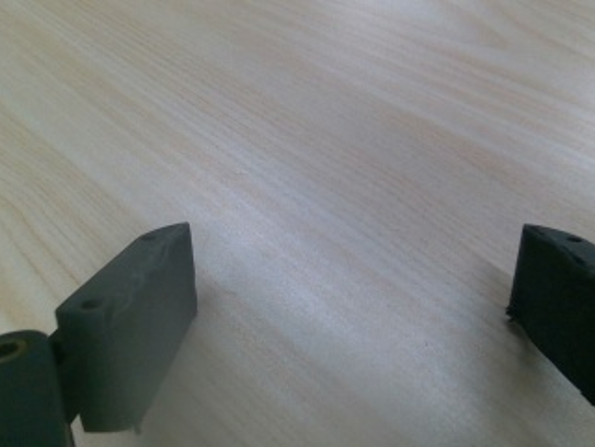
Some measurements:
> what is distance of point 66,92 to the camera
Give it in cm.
14.0 centimetres
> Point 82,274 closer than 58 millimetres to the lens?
No
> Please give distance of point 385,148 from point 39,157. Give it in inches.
4.2 inches
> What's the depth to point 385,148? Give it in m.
0.127 metres
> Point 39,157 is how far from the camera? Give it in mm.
126 millimetres
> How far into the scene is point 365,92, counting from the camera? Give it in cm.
14.0 centimetres
